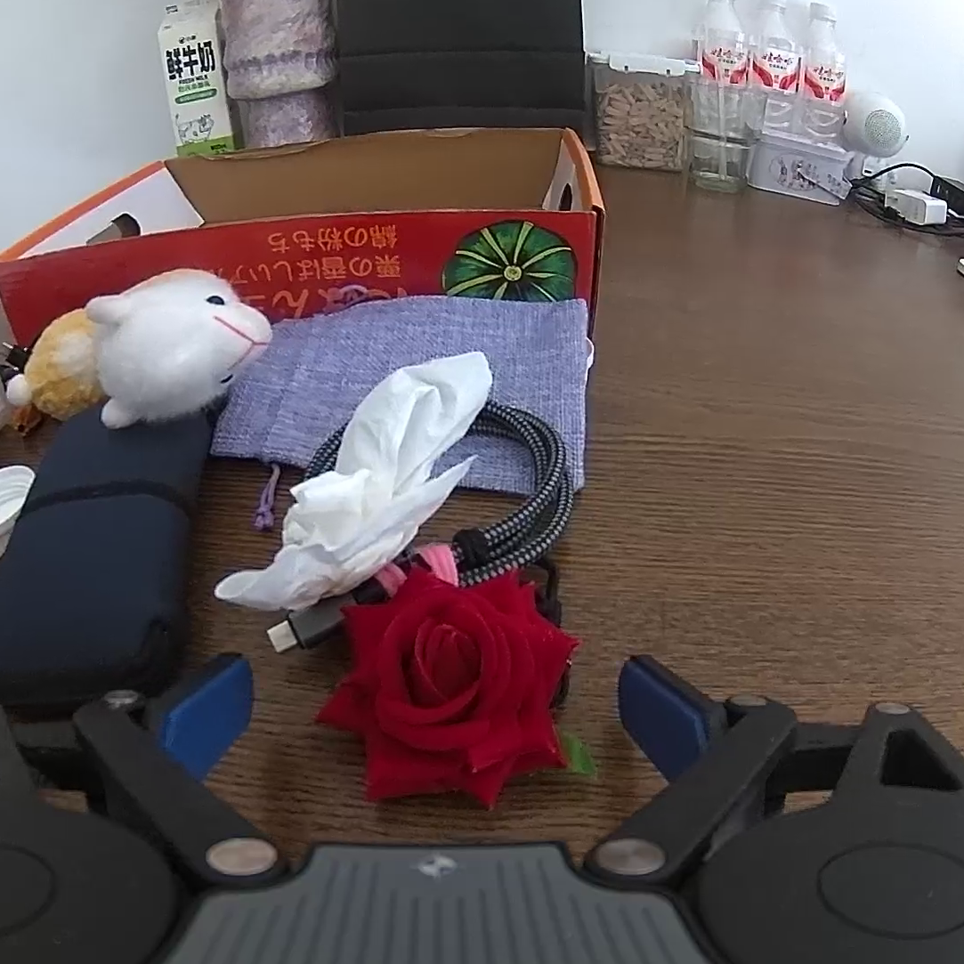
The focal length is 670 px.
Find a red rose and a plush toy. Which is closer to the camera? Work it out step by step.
Red rose: at (455, 676), depth ≈ 14.4 cm
Plush toy: at (173, 338), depth ≈ 20.1 cm
Compare the depths: 14.4 < 20.1
Closer to the camera: red rose
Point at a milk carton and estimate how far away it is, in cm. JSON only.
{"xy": [198, 98], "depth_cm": 63.6}
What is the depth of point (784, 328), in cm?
32.9
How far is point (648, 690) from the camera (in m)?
0.122
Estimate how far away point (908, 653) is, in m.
0.168
